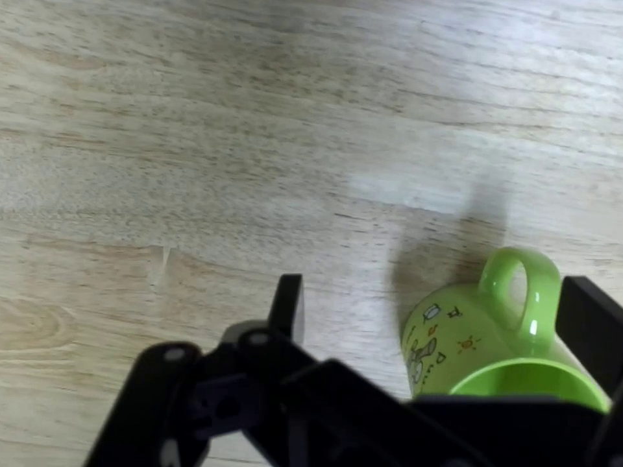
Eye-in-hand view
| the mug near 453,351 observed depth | 0.23 m |
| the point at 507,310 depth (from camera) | 0.25 m |
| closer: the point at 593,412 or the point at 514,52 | the point at 593,412 |
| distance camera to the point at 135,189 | 0.29 m |
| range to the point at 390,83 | 0.26 m |
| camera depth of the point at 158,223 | 0.29 m |
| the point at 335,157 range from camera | 0.28 m |
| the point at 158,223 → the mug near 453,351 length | 0.19 m |
